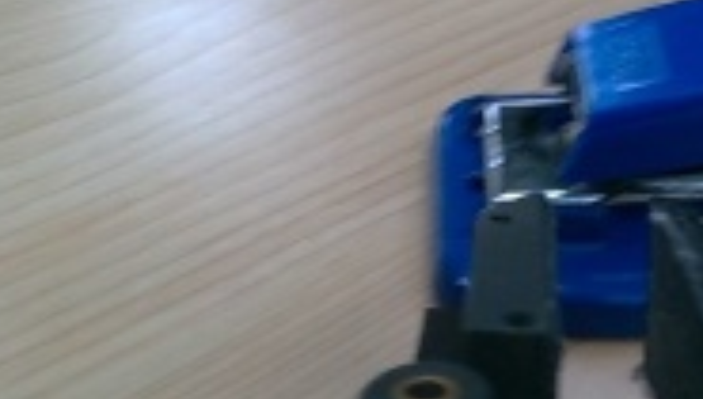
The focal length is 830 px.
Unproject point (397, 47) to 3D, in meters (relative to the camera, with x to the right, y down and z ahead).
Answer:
(0.011, -0.033, 0.186)

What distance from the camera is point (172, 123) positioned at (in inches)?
6.84

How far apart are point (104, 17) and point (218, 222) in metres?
0.069

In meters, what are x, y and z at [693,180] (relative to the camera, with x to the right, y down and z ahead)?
(0.053, -0.003, 0.123)

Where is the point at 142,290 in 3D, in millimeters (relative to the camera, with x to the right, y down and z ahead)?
(-34, 16, 146)

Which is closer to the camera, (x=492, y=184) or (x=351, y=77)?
(x=492, y=184)

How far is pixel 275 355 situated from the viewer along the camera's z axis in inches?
5.33

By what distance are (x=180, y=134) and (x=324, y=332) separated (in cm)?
5.6

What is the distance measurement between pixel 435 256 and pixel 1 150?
0.087 m

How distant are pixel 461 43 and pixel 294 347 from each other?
8.4cm

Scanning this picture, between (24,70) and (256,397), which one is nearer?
(256,397)

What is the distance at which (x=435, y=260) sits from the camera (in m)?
0.145

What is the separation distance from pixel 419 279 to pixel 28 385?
62mm

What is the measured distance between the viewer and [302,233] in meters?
0.152

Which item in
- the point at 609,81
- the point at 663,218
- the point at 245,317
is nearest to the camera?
the point at 663,218

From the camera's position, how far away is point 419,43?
0.187 metres

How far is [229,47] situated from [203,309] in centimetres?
6.9

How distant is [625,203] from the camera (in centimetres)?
12.3

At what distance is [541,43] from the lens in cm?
18.4

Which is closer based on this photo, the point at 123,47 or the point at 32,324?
the point at 32,324

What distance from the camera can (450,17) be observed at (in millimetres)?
192

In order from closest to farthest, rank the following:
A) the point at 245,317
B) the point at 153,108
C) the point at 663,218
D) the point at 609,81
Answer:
the point at 663,218, the point at 609,81, the point at 245,317, the point at 153,108

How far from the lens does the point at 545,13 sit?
0.628 ft
